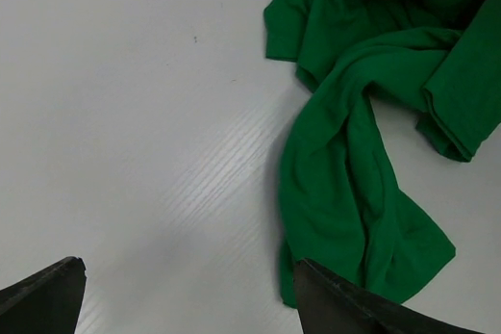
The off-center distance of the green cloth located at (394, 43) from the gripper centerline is 17.4 centimetres to the right.
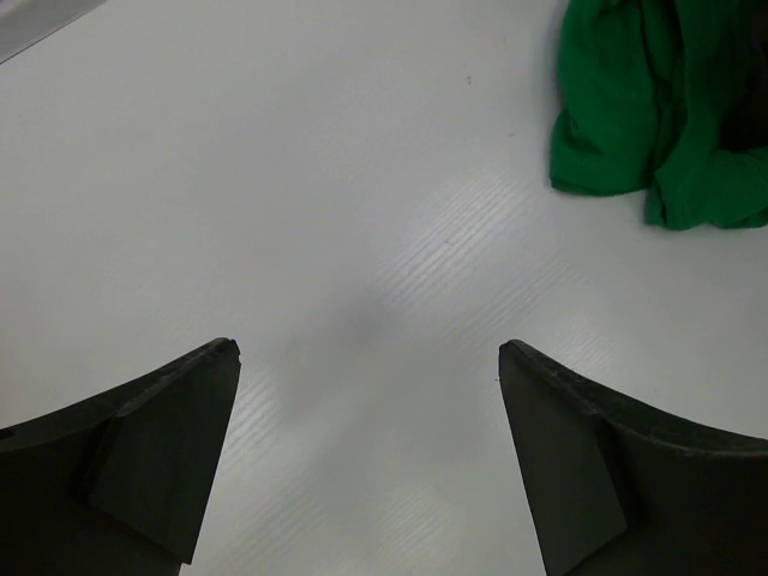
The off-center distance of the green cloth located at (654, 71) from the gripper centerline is 19.7 centimetres to the right.
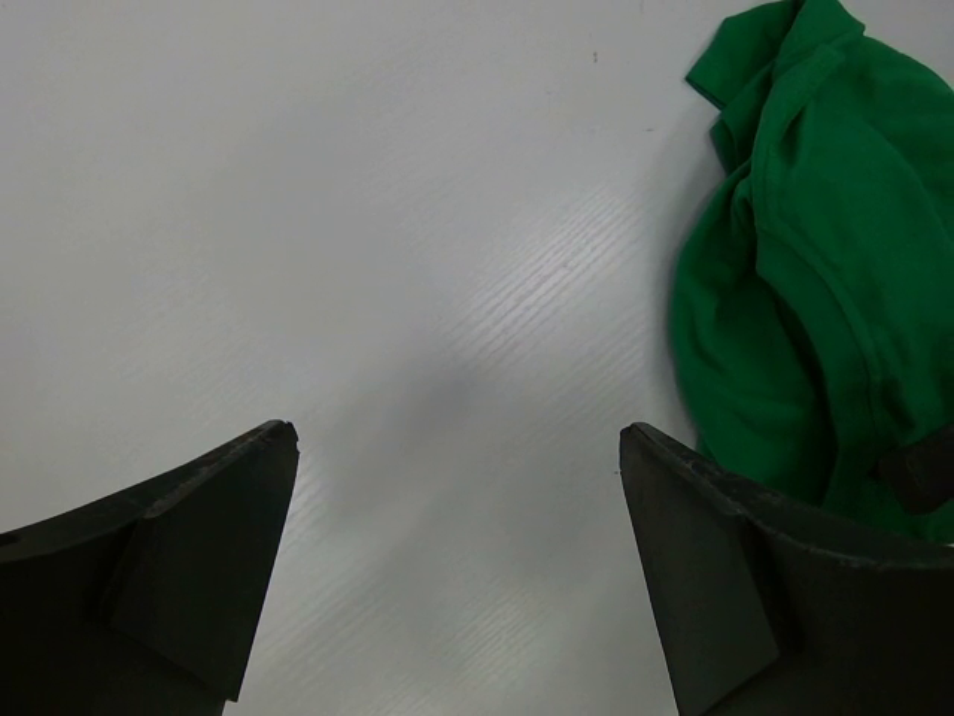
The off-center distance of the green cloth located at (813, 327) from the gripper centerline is 16.5 centimetres to the right.
